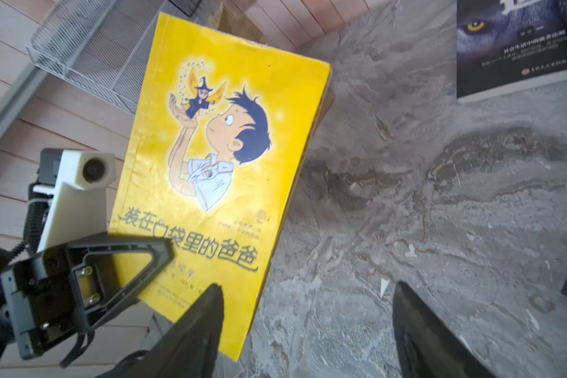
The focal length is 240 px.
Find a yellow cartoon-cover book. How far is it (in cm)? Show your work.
Pixel: (230, 100)
Edges: (162, 314), (246, 40)
Apparent size = √((246 - 162)² + (314 - 40)²) = 287 px
Real size ≈ 20.2 cm
Distance from the camera = focal length × real size / apparent size = 240 × 20.2 / 287 = 16.9 cm
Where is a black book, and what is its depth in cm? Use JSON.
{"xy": [515, 48], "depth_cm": 26.9}
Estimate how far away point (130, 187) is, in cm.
19.7
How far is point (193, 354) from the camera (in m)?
0.071
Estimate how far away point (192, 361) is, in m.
0.071
